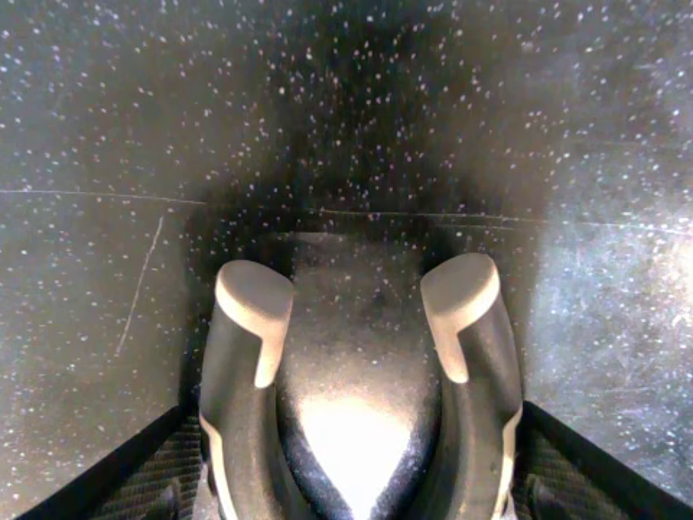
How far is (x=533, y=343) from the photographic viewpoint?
0.090m

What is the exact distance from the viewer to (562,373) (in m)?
0.093

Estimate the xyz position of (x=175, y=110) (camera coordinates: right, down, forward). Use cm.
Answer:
(-2.6, -2.3, 7.1)

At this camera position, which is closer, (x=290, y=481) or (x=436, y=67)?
(x=436, y=67)

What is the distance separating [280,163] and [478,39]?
0.035 metres

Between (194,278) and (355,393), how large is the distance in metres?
0.039

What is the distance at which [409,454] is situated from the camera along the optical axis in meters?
0.100

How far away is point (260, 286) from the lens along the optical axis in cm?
7.8

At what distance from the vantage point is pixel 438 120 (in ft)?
0.240

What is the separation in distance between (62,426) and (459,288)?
0.085 m

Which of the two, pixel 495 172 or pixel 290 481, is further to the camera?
pixel 290 481

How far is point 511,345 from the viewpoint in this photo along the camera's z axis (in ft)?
0.270

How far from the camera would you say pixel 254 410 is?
0.269 ft

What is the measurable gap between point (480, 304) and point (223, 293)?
4.1 centimetres

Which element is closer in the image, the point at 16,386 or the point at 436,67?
the point at 436,67

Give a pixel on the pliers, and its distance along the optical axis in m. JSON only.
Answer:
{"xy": [250, 332], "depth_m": 0.076}

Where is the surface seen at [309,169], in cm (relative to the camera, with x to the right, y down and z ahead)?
(-0.6, -1.5, 7.6)

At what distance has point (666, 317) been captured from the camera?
0.289 feet
